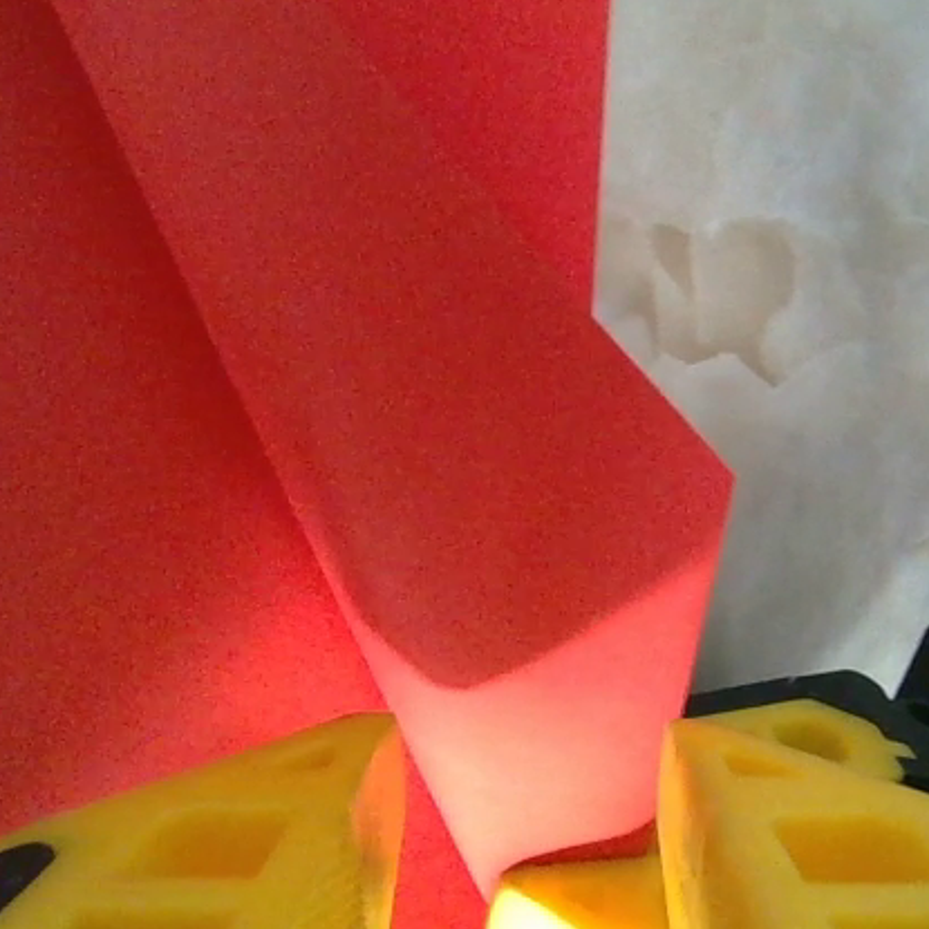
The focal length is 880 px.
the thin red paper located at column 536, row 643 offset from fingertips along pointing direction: 9 millimetres.
